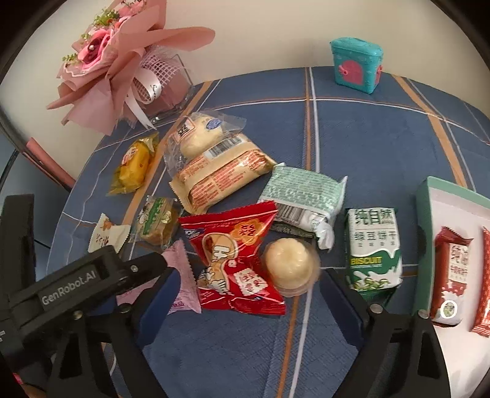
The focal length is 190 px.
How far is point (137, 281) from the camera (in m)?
0.103
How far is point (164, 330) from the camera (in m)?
0.145
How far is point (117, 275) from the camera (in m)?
0.071
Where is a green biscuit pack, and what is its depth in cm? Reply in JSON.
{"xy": [373, 253], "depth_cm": 10.6}
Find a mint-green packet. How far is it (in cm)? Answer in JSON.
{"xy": [308, 199], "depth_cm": 13.6}
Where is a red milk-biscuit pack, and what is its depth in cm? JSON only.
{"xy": [227, 239], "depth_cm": 11.3}
